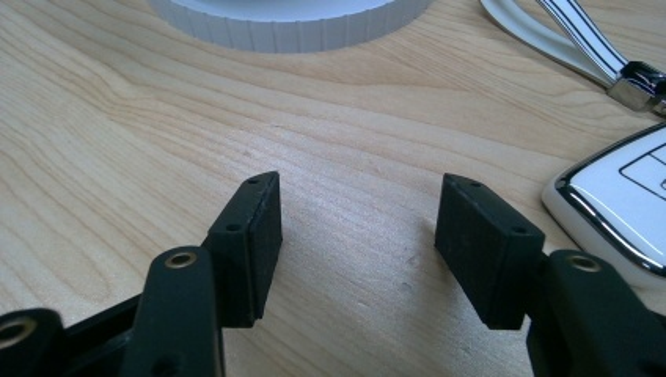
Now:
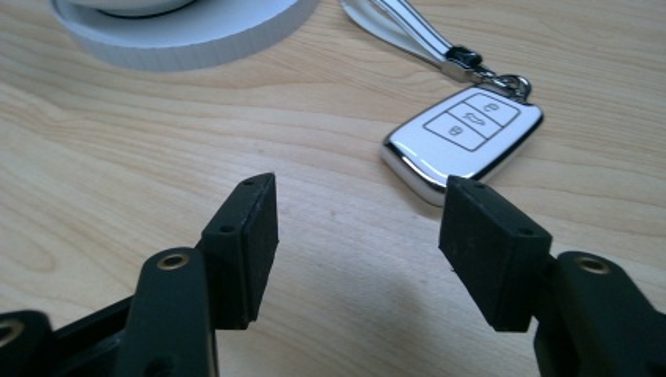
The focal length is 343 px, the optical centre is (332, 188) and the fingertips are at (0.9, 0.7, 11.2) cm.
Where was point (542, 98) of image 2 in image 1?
out of view
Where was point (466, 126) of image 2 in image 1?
out of view
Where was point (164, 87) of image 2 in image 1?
[254, 71]
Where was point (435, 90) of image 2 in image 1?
[602, 117]
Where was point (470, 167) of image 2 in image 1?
out of view
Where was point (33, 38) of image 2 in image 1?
out of view
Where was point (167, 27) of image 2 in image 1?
out of view
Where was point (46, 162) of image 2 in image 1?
[107, 149]
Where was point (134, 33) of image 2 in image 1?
[228, 2]
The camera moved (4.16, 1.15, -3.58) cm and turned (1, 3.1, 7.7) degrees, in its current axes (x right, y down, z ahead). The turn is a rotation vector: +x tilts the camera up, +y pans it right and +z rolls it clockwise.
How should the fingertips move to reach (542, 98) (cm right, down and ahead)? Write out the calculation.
Same point in image 1: out of view, so can't triangulate
Depth by eye ≈ 17.3 cm
Right of the camera = (x − centre x) × depth ÷ focal length = (542 − 332) × 17.3 ÷ 343 = 10.6 cm
Down from the camera = (y − centre y) × depth ÷ focal length = (98 − 188) × 17.3 ÷ 343 = -4.5 cm
From the fingertips = (right, down, depth) − fingertips = (10.6, -4.5, 17.3) − (0.9, 0.7, 11.2) = (9.7, -5.2, 6.1) cm
Is that point where the fingertips would close? no
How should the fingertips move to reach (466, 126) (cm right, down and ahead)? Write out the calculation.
Same point in image 1: out of view, so can't triangulate
Depth by eye ≈ 14.1 cm
Right of the camera = (x − centre x) × depth ÷ focal length = (466 − 332) × 14.1 ÷ 343 = 5.5 cm
Down from the camera = (y − centre y) × depth ÷ focal length = (126 − 188) × 14.1 ÷ 343 = -2.5 cm
From the fingertips = (right, down, depth) − fingertips = (5.5, -2.5, 14.1) − (0.9, 0.7, 11.2) = (4.6, -3.2, 2.9) cm
Is that point where the fingertips would close? no
